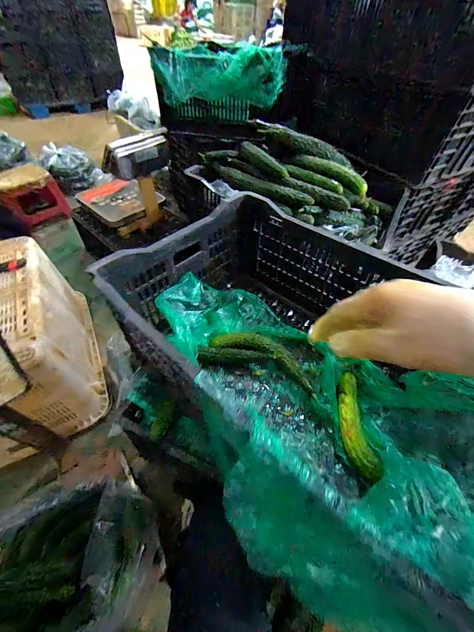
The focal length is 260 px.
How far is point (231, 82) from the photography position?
2.674 feet

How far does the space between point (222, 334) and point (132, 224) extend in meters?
0.82

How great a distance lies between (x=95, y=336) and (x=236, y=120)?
994 mm

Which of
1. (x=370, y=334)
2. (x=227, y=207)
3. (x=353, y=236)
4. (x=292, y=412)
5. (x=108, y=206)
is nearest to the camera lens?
(x=370, y=334)

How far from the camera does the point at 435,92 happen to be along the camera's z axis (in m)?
0.68

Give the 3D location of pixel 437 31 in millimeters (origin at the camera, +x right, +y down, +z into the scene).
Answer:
(486, -689, 631)

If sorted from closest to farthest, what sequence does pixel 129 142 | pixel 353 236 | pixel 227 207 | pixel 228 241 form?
pixel 227 207, pixel 228 241, pixel 353 236, pixel 129 142

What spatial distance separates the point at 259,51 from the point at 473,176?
2.763ft

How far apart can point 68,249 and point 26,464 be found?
1041mm

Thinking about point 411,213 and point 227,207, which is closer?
point 227,207

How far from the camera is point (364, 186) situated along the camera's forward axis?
654 millimetres

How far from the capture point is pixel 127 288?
0.46m

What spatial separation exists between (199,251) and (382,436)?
486 millimetres

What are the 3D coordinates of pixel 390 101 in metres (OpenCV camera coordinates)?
(0.453, -0.636, 0.772)

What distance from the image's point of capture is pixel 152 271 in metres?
0.49

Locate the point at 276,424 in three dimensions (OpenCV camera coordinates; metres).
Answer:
(0.072, 0.197, 0.474)

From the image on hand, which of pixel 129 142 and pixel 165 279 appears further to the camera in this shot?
pixel 129 142

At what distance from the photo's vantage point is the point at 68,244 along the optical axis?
140.2cm

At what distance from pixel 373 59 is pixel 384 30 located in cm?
5.9

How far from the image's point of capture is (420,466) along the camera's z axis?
32.7cm

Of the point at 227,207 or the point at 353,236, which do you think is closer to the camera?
the point at 227,207

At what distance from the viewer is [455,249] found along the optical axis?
92.6cm

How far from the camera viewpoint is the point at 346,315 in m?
0.23
